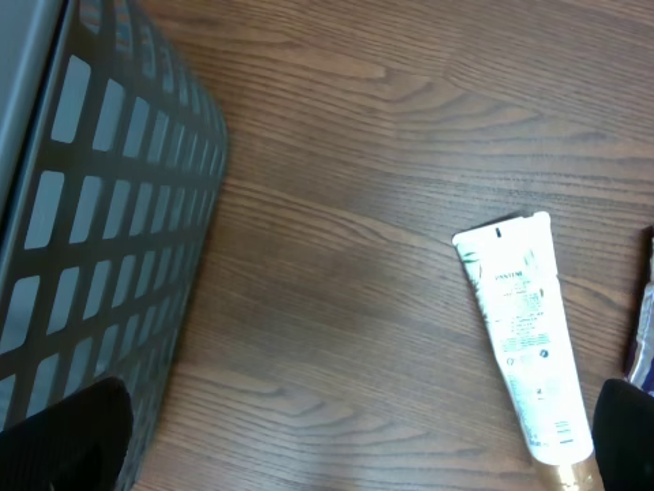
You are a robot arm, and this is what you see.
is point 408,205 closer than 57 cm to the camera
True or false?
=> True.
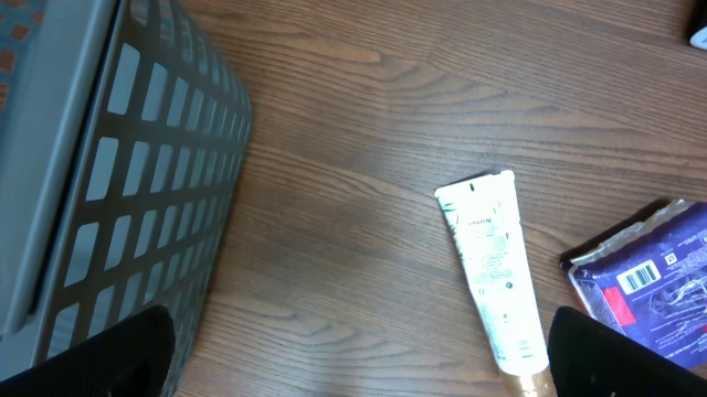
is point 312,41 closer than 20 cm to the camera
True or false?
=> False.
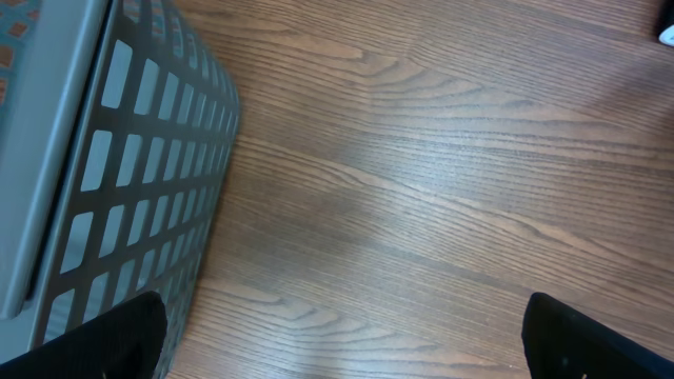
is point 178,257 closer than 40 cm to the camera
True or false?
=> True.
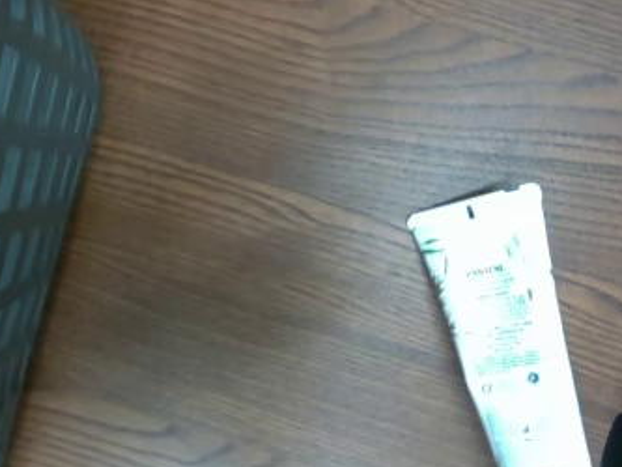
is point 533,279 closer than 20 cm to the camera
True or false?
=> False.
